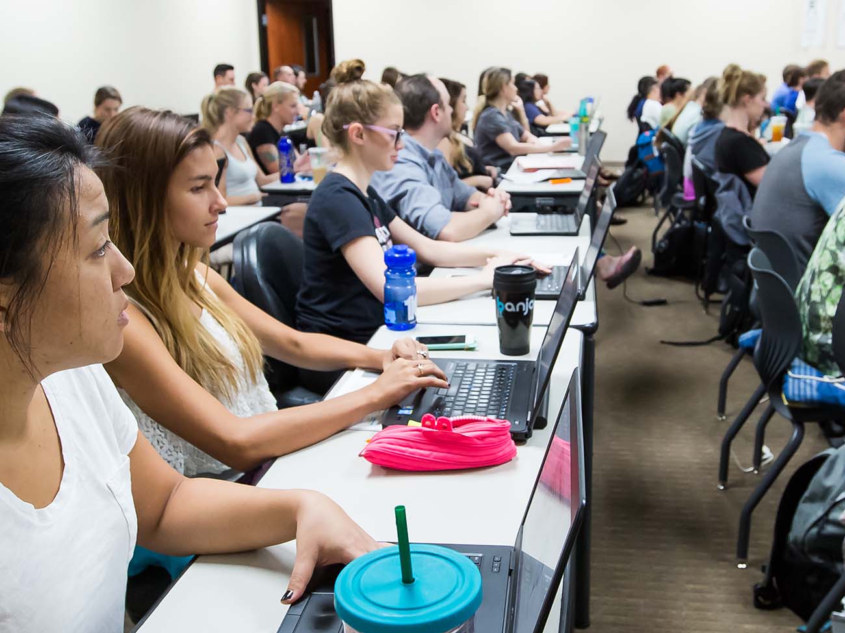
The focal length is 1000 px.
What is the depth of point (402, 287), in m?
2.355
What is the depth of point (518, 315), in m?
2.018
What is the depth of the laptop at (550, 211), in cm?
390.2
